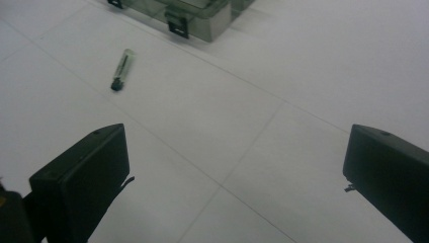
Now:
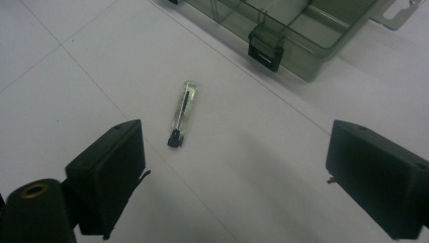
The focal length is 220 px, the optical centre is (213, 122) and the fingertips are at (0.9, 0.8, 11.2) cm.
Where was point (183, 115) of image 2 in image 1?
[123, 70]
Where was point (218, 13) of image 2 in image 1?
[150, 12]
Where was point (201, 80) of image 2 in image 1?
[138, 51]
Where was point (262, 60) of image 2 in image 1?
[178, 32]
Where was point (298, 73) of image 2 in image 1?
[203, 37]
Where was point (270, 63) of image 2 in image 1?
[183, 33]
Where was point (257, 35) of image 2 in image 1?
[168, 13]
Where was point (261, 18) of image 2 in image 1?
[170, 1]
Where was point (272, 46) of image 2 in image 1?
[177, 16]
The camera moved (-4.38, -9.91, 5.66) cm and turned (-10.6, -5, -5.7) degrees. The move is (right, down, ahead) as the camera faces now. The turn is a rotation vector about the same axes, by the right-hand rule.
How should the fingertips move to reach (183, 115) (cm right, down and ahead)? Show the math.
Match in image 1: (123, 70)
Lens distortion: small
Corrected for the turn = (123, 70) rotated by (10.6, 5, 5.7) degrees = (147, 19)
Disparity in y = 19 - 115 = -96 px
Pixels from centre = 19 - 122 = -103 px
Depth = (focal length * move down - pixels from centre * move ahead) / disparity = (220 * (-9.91) - (-103) * 5.66) / (-96) = (-2180.2 - (-582.98)) / (-96) = -1597.22 / (-96) = 16.6 cm
Right of the camera = (x - centre x) * depth / focal length = (183 - 213) * 16.6 / 220 = -2.3 cm
Down from the camera = (y - centre y) * depth / focal length = (115 - 122) * 16.6 / 220 = -0.5 cm
Offset = (right, down, depth) - fingertips = (-2.3, -0.5, 16.6) - (0.9, 0.8, 11.2) = (-3.2, -1.3, 5.4) cm
If I closed now, would that point be between the fingertips? no
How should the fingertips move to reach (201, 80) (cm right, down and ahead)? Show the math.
Match in image 1: (138, 51)
Lens distortion: small
Corrected for the turn = (138, 51) rotated by (10.6, 5, 5.7) degrees = (163, -2)
Disparity in y = -2 - 80 = -82 px
Pixels from centre = -2 - 122 = -124 px
Depth = (focal length * move down - pixels from centre * move ahead) / disparity = (220 * (-9.91) - (-124) * 5.66) / (-82) = (-2180.2 - (-701.84)) / (-82) = -1478.36 / (-82) = 18.0 cm
Right of the camera = (x - centre x) * depth / focal length = (201 - 213) * 18.0 / 220 = -1.0 cm
Down from the camera = (y - centre y) * depth / focal length = (80 - 122) * 18.0 / 220 = -3.4 cm
Offset = (right, down, depth) - fingertips = (-1.0, -3.4, 18.0) - (0.9, 0.8, 11.2) = (-1.9, -4.2, 6.8) cm
If I closed now, would that point be between the fingertips? no
